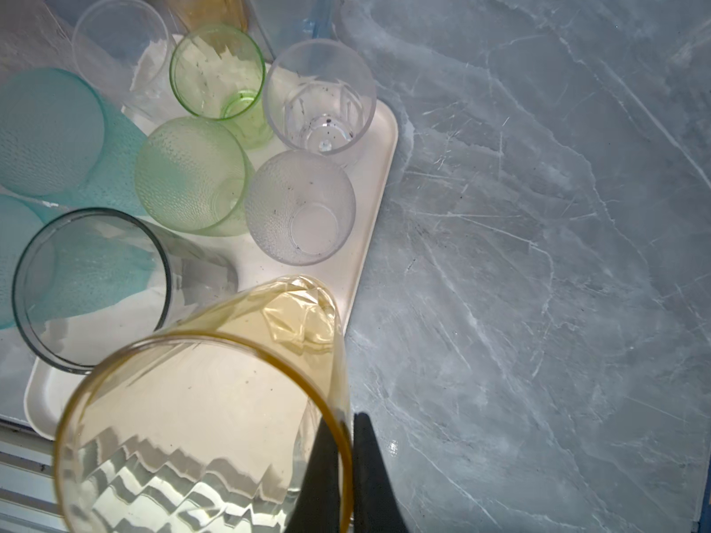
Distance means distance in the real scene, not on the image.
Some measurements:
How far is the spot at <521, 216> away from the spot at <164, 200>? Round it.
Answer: 33 cm
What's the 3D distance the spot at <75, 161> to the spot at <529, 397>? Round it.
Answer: 42 cm
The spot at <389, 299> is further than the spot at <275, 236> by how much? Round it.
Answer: 10 cm
